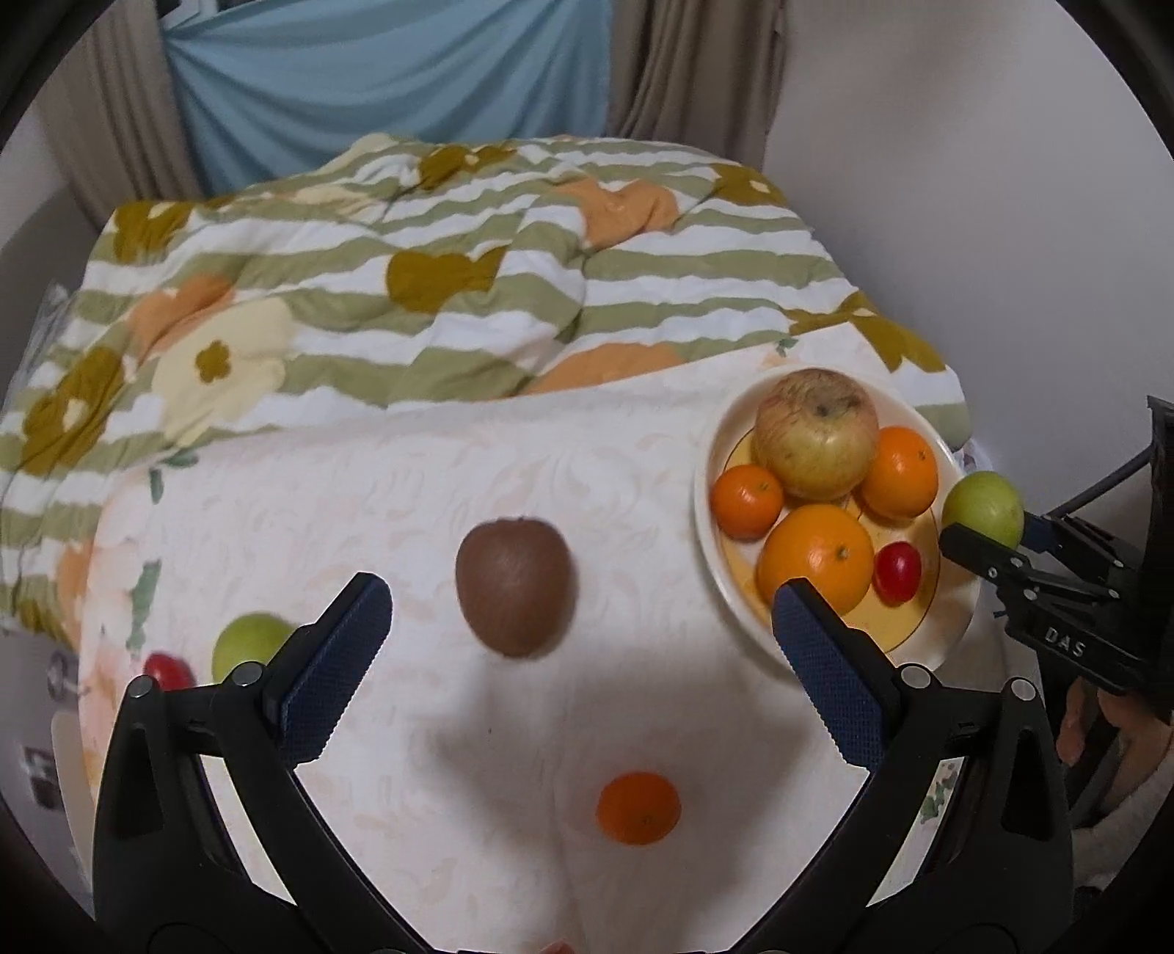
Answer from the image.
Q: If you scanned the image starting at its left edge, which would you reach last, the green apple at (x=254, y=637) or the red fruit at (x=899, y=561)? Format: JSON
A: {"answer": "the red fruit"}
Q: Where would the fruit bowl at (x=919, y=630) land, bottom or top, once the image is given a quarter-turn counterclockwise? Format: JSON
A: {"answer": "top"}
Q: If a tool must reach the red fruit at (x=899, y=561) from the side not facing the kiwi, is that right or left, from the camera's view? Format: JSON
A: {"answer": "right"}
